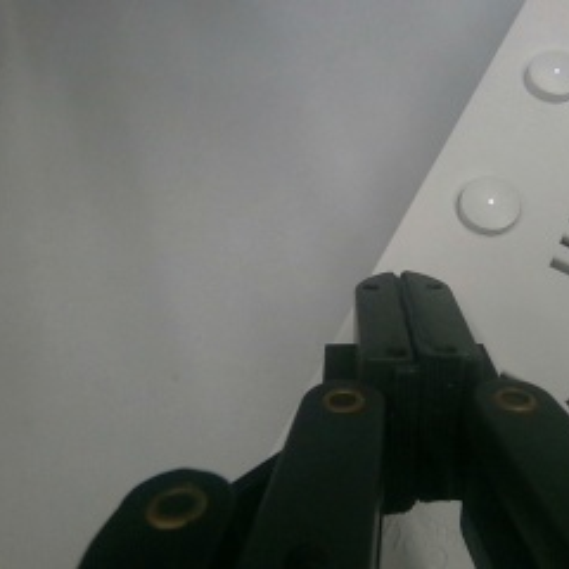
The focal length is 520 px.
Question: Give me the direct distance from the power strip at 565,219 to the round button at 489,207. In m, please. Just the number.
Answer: 0.02

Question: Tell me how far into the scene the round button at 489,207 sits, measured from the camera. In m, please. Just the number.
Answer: 0.12

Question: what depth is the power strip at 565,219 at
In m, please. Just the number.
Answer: 0.12

